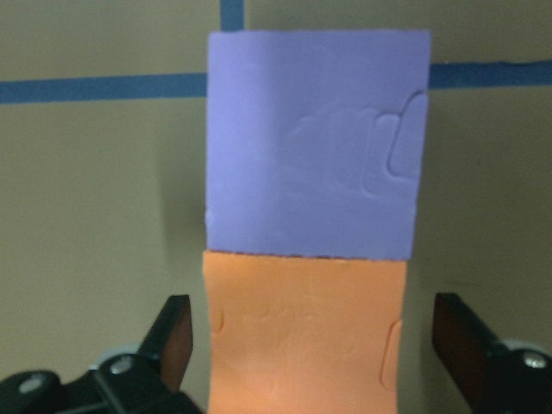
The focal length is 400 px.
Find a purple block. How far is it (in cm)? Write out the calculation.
Position in the image: (316, 112)
Edges: (316, 256), (319, 31)
Span in pixels = sqrt((319 - 316)**2 + (256 - 31)**2) = 225 px
Actual span ~ 5.8 cm
Depth = focal length * actual span / span in pixels = 400 * 5.8 / 225 = 10.3 cm
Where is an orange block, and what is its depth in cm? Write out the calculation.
Position in the image: (305, 329)
Edges: (211, 332), (399, 332)
Span in pixels = 399 - 211 = 188 px
Actual span ~ 5.5 cm
Depth = focal length * actual span / span in pixels = 400 * 5.5 / 188 = 11.7 cm
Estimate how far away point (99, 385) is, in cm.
9.2
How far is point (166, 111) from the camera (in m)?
0.17
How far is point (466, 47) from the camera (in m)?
0.15
